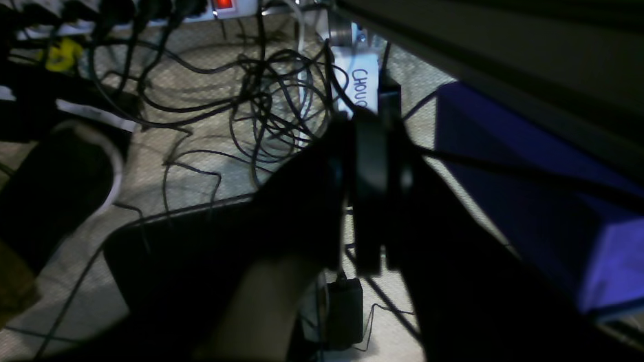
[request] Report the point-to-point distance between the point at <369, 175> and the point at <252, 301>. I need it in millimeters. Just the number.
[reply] 41
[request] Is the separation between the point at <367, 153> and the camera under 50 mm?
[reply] no
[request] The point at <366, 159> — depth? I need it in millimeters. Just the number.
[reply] 94
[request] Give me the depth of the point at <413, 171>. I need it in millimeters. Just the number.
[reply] 89
